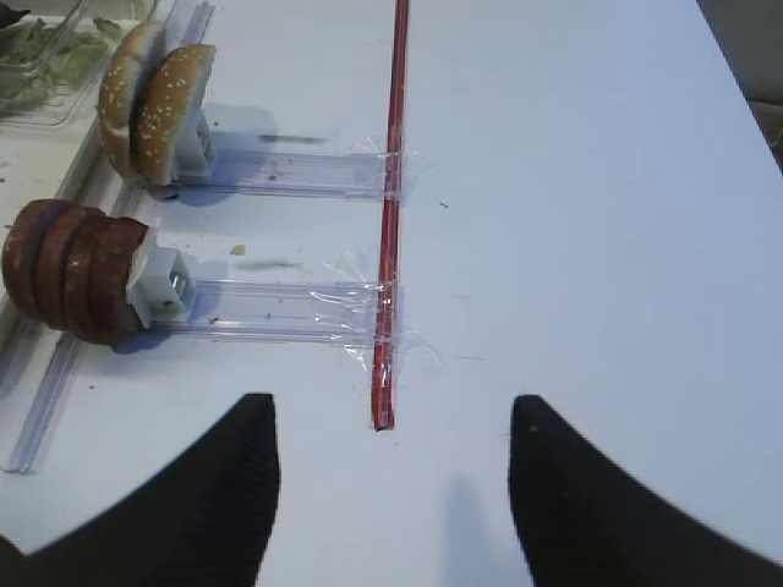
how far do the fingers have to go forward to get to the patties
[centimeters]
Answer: 15.6
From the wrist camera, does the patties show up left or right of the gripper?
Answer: left
